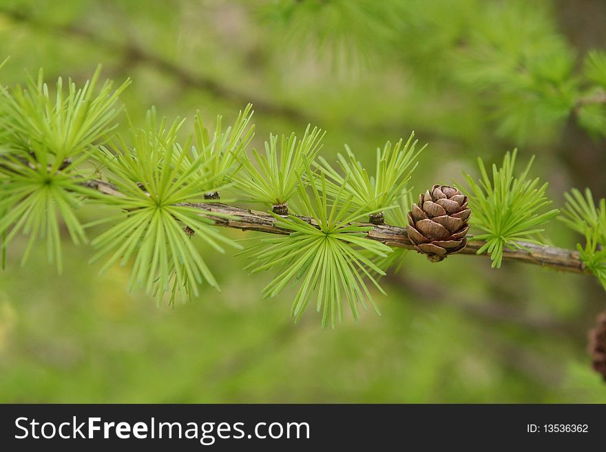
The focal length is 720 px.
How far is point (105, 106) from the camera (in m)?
0.222
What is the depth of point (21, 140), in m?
0.211
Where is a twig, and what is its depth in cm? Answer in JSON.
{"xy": [379, 234], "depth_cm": 24.3}
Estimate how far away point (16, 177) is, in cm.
20.9
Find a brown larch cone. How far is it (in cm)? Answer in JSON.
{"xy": [439, 222], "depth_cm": 23.4}
